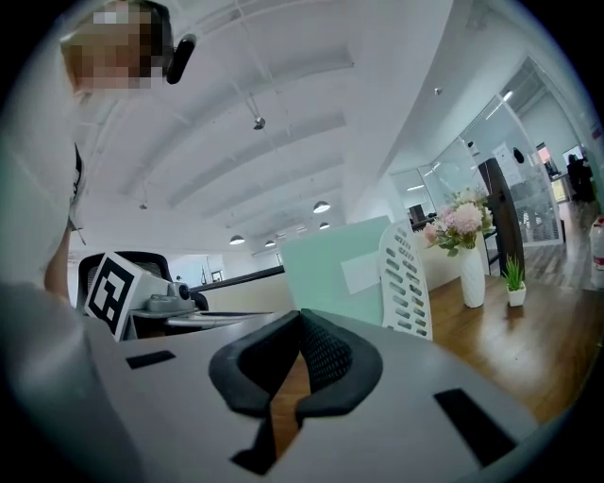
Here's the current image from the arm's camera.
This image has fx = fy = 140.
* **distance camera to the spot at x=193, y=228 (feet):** 14.7
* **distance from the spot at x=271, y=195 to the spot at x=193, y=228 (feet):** 10.2
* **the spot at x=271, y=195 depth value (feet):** 15.4
